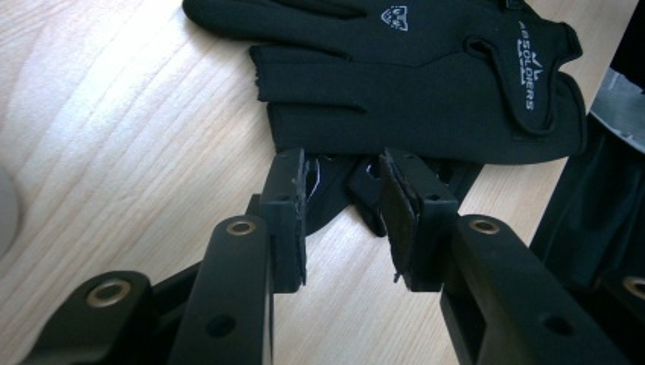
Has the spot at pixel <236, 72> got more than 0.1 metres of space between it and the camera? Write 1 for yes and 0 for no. 1
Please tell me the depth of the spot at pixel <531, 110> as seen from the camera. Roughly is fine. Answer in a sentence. The spot at pixel <531, 110> is at a depth of 0.17 metres.
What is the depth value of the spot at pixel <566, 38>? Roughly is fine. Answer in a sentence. Measured from the camera, the spot at pixel <566, 38> is 0.19 metres away.
